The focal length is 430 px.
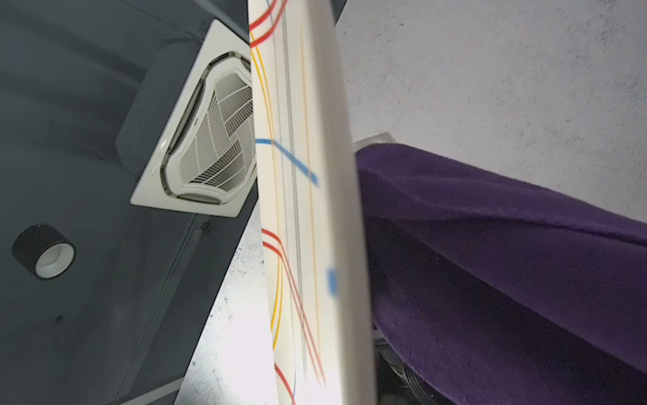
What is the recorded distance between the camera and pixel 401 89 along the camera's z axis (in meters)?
0.71

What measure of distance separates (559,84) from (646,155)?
0.15m

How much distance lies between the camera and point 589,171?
610 mm

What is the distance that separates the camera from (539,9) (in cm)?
64.1

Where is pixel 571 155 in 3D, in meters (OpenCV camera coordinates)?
(0.371, -0.065, 0.619)

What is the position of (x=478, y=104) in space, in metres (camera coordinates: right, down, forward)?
(0.249, -0.146, 0.667)

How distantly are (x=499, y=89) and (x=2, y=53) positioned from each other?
187.3cm

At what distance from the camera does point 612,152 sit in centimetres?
60.1

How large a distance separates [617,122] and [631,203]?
0.364ft

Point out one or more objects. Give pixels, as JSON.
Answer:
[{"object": "purple cloth", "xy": [609, 323]}]

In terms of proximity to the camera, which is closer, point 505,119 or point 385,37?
point 505,119

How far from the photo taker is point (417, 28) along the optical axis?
27.73 inches

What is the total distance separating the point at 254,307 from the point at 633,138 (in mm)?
648

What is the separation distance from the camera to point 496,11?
0.66m

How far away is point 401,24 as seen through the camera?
714 mm

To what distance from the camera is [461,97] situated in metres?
0.68
